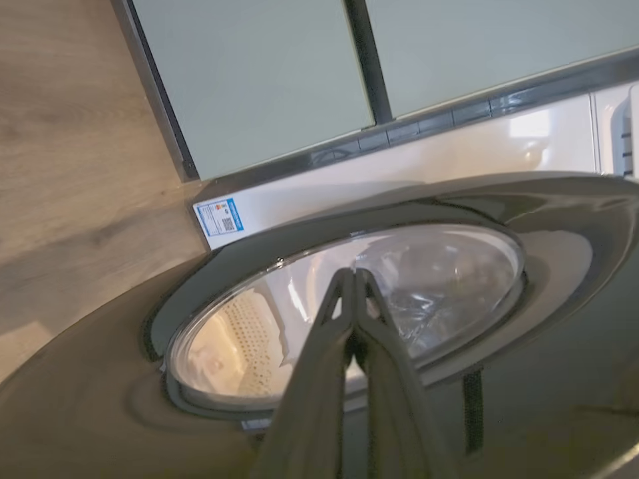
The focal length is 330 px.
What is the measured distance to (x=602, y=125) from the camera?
12.99 inches

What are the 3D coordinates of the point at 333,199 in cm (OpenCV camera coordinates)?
(2.4, -6.3, 53.2)

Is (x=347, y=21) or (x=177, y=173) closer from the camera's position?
(x=347, y=21)

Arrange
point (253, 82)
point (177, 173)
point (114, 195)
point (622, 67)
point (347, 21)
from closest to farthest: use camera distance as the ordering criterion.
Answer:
1. point (622, 67)
2. point (347, 21)
3. point (253, 82)
4. point (114, 195)
5. point (177, 173)

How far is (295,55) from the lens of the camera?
0.465 meters

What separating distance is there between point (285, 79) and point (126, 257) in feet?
1.380

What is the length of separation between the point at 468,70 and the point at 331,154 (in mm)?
221

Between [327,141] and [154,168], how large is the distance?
394 millimetres

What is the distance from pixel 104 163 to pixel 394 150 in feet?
1.684

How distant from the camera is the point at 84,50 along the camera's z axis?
1.995ft

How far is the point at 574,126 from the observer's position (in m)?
0.343

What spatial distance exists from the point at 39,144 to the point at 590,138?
30.48 inches

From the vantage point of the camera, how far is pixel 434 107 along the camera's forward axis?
40.5 centimetres

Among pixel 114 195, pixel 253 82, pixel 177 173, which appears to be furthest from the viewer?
pixel 177 173

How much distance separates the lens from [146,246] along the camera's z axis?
655mm

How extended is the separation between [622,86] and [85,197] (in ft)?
2.546

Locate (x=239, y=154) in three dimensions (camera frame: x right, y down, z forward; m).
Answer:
(-0.139, -0.150, 0.589)

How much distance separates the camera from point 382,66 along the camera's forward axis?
1.356 feet

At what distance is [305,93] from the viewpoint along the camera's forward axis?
481 mm

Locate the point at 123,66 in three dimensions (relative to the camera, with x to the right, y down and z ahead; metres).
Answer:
(-0.384, -0.341, 0.664)

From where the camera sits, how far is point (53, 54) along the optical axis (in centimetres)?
56.6

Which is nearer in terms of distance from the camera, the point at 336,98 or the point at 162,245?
the point at 336,98
